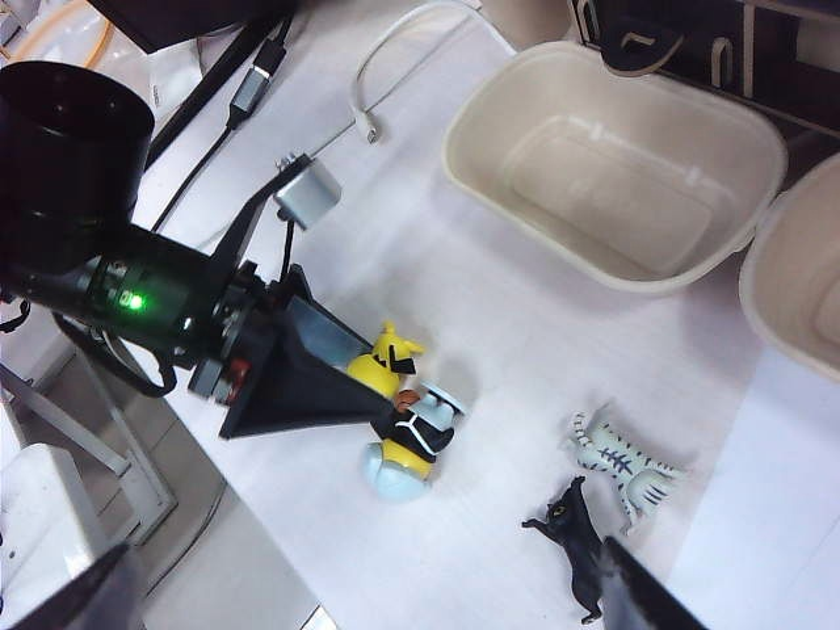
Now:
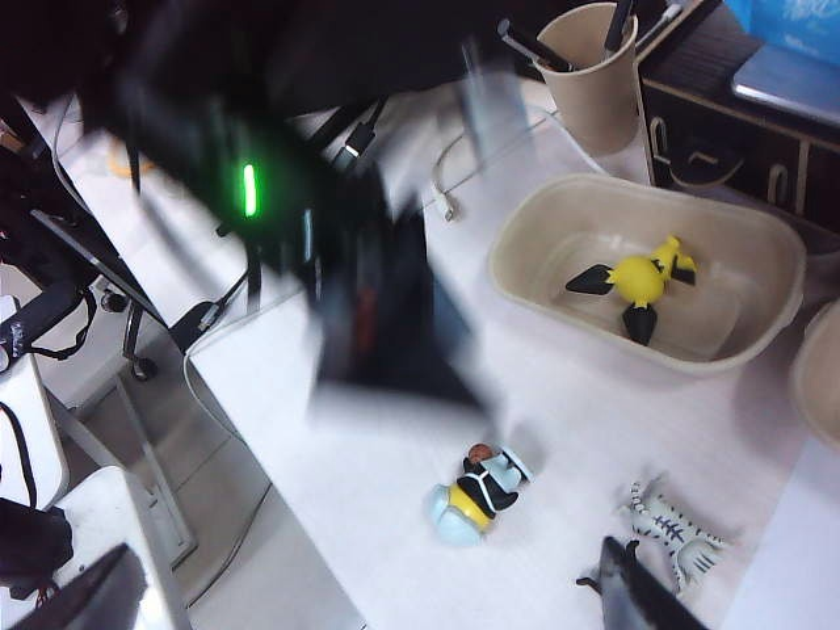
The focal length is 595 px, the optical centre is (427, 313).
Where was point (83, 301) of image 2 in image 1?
hidden
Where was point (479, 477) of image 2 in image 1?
[409, 423]
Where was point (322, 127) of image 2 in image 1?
[225, 53]
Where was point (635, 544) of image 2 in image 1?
[581, 480]
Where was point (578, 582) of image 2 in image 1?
[524, 524]
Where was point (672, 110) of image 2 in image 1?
out of view
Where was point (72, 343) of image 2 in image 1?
[17, 313]
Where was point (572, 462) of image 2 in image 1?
[514, 397]
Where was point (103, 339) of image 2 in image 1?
hidden
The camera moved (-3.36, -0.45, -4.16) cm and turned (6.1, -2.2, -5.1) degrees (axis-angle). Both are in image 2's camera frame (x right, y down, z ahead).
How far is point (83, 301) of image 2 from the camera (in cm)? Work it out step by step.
Same point in image 1: hidden, so can't triangulate
Estimated depth ≈ 147.9 cm
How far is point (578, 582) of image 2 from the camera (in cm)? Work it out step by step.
Same point in image 1: (524, 524)
Lens distortion: small
Corrected for the turn = (524, 524) rotated by (-6.1, 2.2, 5.1) degrees = (530, 609)
Disparity in x = 530 − 578 = -48 px
Pixels from centre = 530 − 427 = 103 px
Depth = (focal length × move right − pixels from centre × move ahead) / disparity = (595 × (-3.36) − 103 × (-4.16)) / (-48) = (-1999.2 − (-428.48)) / (-48) = -1570.72 / (-48) = 32.7 cm
